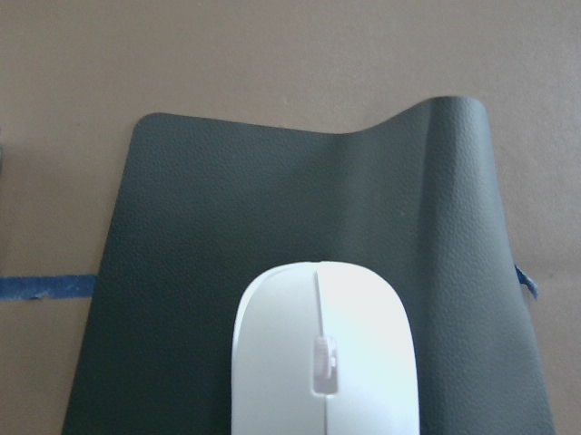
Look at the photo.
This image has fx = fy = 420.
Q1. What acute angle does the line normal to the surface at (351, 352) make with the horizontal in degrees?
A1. 75

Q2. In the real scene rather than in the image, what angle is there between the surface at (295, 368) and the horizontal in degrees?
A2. 27

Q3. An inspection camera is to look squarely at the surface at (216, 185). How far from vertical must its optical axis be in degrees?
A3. 0

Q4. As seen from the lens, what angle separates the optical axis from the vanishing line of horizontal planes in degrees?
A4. 73

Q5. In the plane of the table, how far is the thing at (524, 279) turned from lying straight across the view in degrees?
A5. 52

